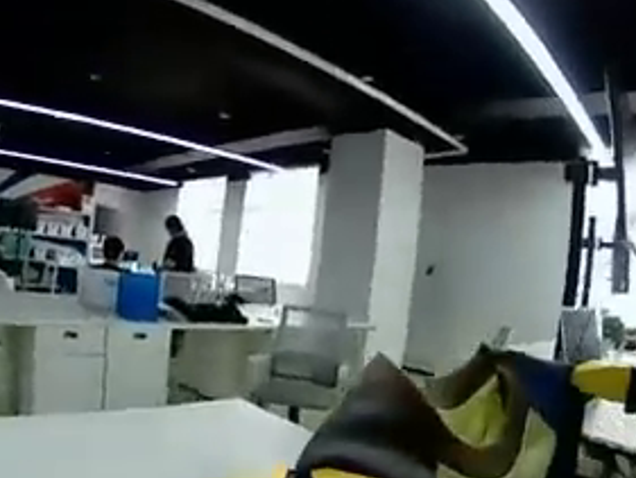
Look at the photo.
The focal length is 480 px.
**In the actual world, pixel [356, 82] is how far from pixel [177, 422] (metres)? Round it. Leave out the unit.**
3.2

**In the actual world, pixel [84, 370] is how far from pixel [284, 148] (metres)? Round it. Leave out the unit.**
4.2

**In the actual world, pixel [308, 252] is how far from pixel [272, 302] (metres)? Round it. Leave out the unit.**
0.9

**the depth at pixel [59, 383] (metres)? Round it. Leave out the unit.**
2.1

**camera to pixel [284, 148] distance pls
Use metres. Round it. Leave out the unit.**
5.9

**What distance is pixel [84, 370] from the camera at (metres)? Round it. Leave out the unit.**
2.2

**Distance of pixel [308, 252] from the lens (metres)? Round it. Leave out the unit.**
5.7

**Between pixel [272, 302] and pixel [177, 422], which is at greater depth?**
pixel [272, 302]

